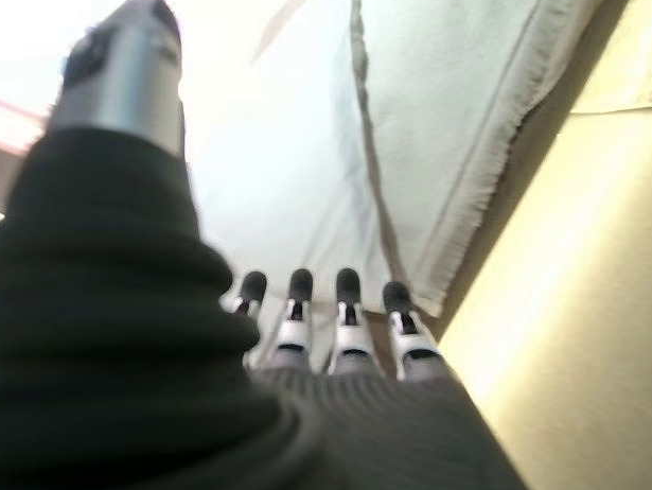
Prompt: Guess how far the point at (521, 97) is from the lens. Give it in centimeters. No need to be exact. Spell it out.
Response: sixty centimetres

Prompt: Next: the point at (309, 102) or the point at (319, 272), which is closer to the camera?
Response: the point at (319, 272)

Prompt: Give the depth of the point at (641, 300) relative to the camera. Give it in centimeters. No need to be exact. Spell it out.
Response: sixty centimetres

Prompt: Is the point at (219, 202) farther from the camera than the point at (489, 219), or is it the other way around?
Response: the point at (219, 202)

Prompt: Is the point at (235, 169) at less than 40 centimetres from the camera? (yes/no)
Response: no

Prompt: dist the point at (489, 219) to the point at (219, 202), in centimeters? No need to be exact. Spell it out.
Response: sixty-four centimetres

